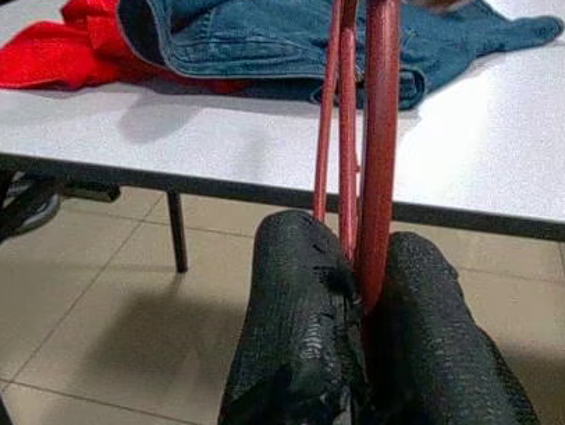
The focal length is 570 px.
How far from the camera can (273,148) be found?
39.6cm

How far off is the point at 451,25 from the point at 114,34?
1.180 ft

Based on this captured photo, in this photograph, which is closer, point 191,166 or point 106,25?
point 191,166

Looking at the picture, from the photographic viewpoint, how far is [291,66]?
44.5 cm

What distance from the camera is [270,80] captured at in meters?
0.481

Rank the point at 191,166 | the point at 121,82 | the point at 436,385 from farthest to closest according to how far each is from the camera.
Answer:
the point at 121,82, the point at 191,166, the point at 436,385

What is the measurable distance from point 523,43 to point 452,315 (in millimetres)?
594

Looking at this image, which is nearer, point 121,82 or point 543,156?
point 543,156

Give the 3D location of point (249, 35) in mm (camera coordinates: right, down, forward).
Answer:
(-26, -143, 455)

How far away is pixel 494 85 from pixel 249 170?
0.257 m

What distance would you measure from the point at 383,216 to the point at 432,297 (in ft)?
0.039

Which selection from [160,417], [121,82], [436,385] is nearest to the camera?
[436,385]

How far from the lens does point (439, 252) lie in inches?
3.13

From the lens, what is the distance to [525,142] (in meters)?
0.403

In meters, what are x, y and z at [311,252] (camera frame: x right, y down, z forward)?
(0.004, 0.005, 0.074)

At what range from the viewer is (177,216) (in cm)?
128.8

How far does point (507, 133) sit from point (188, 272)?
3.356 ft

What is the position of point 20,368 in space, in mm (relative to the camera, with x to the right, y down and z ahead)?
(-515, 307, 1138)

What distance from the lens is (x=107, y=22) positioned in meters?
0.526

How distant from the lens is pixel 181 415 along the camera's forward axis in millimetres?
1031

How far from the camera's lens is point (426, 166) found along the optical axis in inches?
14.79

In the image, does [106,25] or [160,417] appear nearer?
[106,25]

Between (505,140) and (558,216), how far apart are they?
97mm
